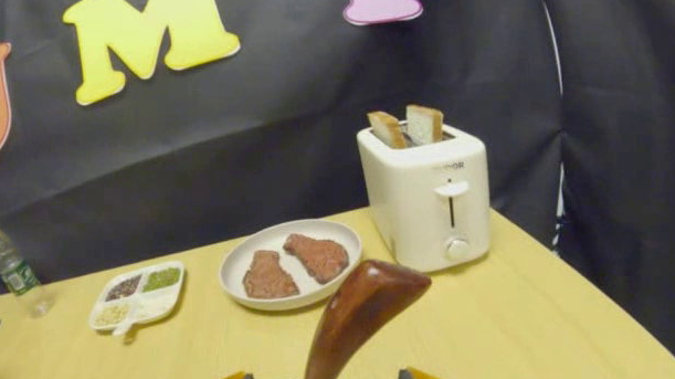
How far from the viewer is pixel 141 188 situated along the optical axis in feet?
2.07

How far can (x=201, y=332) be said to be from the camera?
0.36m

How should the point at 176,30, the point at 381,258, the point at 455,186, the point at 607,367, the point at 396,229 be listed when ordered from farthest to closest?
the point at 176,30, the point at 381,258, the point at 396,229, the point at 455,186, the point at 607,367

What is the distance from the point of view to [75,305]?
0.46m

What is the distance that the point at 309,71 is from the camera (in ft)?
2.15

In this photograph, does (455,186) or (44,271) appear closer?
(455,186)

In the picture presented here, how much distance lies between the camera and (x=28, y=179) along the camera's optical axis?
0.56m

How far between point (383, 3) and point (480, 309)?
66.6 cm

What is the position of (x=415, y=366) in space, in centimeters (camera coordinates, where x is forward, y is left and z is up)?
(27.3, -7.2, -17.4)

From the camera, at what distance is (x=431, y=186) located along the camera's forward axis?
0.36m

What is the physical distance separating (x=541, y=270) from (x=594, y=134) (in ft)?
1.88

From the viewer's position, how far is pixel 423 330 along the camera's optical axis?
1.036 ft

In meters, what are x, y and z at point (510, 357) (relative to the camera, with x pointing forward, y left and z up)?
(0.258, -0.160, -0.163)

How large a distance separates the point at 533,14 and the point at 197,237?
39.70 inches

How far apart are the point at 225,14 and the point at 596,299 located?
31.07 inches

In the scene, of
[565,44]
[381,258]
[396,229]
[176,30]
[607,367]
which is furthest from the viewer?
[565,44]

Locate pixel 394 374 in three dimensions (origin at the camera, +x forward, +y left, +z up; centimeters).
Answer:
(26.8, -5.3, -18.0)

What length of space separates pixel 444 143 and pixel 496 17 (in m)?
0.58

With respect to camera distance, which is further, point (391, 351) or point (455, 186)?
point (455, 186)

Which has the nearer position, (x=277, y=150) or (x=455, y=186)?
(x=455, y=186)

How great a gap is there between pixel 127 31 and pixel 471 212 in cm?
72.7

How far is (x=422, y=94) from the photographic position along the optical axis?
2.340 ft

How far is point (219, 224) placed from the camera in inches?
26.90
